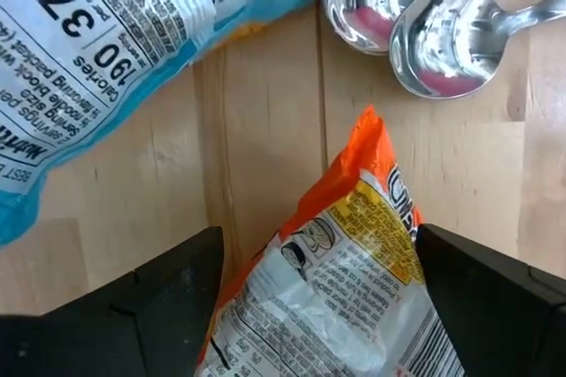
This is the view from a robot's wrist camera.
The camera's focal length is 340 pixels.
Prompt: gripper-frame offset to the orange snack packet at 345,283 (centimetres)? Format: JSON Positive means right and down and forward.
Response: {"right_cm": 0.3, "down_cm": 0.3, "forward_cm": -1.5}

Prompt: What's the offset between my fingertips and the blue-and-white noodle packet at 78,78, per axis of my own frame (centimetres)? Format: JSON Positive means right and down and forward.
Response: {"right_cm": -5.5, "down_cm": -5.3, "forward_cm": -2.3}

